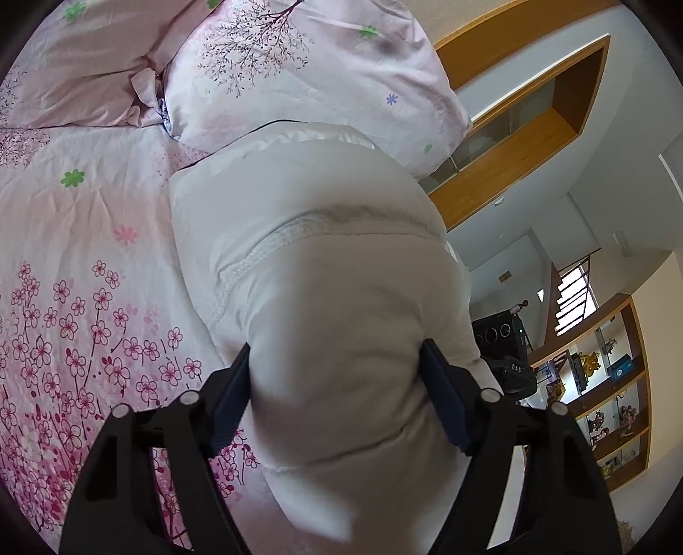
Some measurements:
sensor-to-surface at (146, 378) distance ... 0.115 m
distance between the surface at (485, 281) and the surface at (307, 55) ... 4.362 m
measured depth of the surface at (335, 262) ... 0.107 m
measured depth of the surface at (441, 205) ... 1.699 m
camera depth of the surface at (307, 55) ... 0.209 m
the surface at (196, 202) distance from lens ... 0.139 m
the surface at (488, 286) z distance from camera ... 3.855 m
the surface at (485, 281) distance to camera ... 3.879 m
